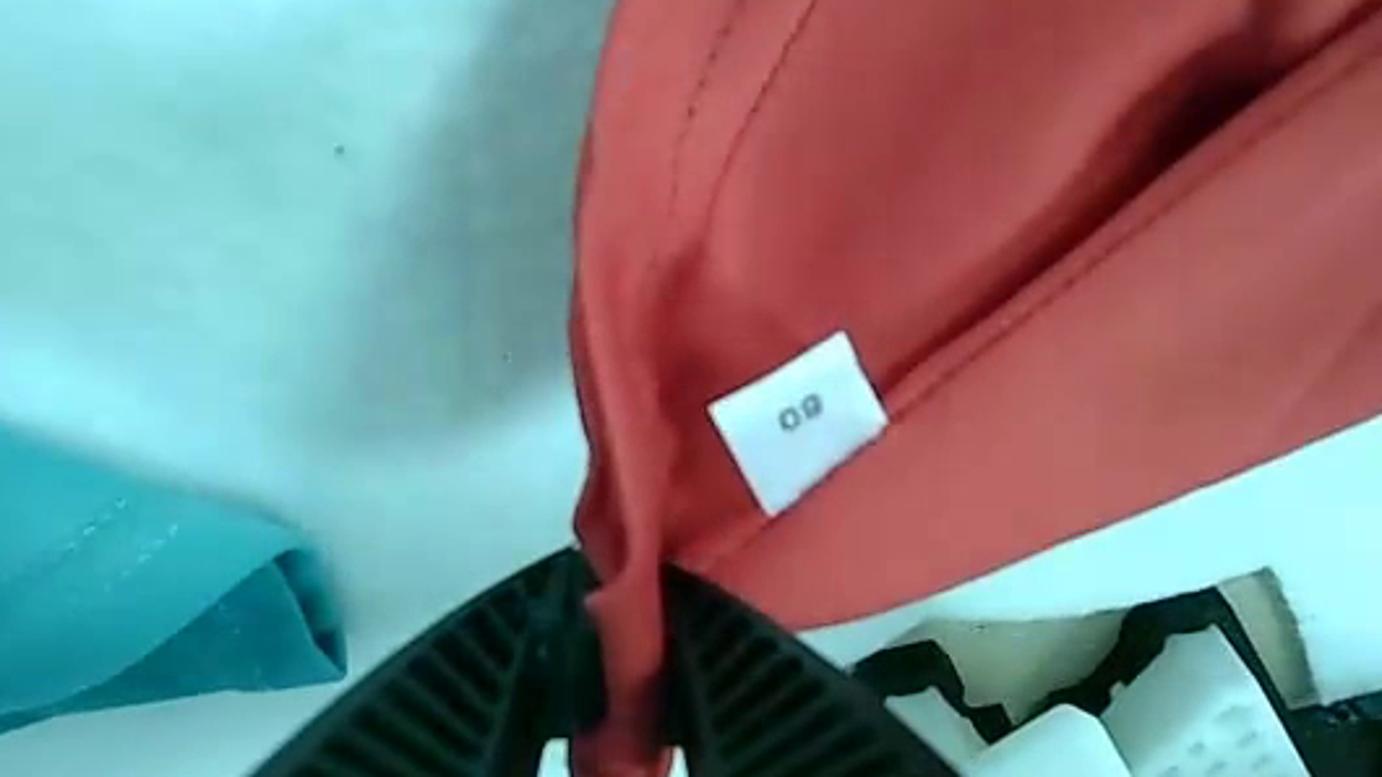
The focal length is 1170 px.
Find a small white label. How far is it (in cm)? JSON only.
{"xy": [793, 421], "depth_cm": 15.2}
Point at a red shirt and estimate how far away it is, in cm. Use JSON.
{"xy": [989, 136], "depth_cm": 14.0}
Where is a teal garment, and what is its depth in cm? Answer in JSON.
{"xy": [63, 585], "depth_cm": 14.3}
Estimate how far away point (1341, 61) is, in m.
0.143
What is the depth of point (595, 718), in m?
0.125
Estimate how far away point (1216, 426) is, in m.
0.177
